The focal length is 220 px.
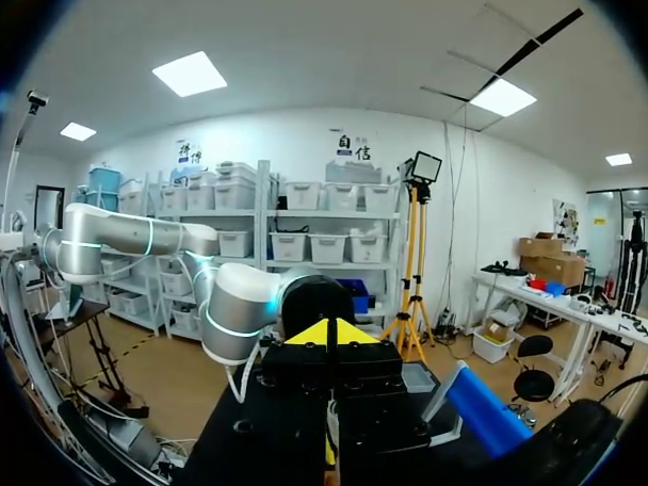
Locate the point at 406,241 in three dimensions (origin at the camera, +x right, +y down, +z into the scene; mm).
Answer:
(666, -12, 1734)

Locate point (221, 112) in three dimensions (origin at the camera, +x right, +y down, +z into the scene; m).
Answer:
(-1.291, -1.599, 2.229)

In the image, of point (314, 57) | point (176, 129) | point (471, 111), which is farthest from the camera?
point (176, 129)

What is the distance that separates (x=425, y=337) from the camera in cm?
228.0

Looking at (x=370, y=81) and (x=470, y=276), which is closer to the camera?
(x=370, y=81)

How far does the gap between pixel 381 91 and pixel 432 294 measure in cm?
231.5

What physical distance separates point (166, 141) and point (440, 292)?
405.8 centimetres

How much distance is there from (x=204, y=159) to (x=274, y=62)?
4.723ft

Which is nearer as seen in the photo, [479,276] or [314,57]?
[314,57]

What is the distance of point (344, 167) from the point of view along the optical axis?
2280 mm

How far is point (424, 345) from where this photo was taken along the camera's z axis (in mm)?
2123

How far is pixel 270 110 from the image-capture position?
2260 millimetres

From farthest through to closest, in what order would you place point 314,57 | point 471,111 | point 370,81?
point 471,111, point 370,81, point 314,57

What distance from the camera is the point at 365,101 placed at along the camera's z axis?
2.079m

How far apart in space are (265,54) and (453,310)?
338.2cm

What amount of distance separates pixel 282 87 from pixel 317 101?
0.442 m

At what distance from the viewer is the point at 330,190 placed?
1804 millimetres

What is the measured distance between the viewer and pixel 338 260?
1776mm

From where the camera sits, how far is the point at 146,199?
1818 millimetres

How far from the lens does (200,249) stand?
23.12 inches

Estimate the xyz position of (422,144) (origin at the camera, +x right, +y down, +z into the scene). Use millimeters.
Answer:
(1141, -1152, 2265)

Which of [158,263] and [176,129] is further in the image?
[176,129]

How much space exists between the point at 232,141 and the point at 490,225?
11.101 feet
